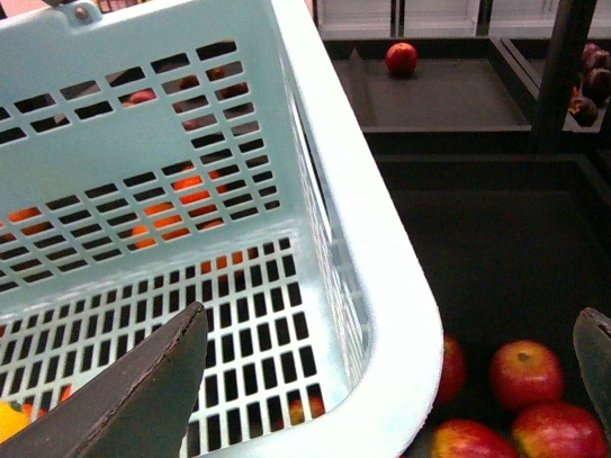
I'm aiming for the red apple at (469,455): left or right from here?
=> right
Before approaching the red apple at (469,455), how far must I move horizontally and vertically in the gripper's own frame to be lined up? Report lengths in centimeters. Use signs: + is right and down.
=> [9.1, 29.4]
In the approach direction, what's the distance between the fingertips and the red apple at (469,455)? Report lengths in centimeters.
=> 15.4
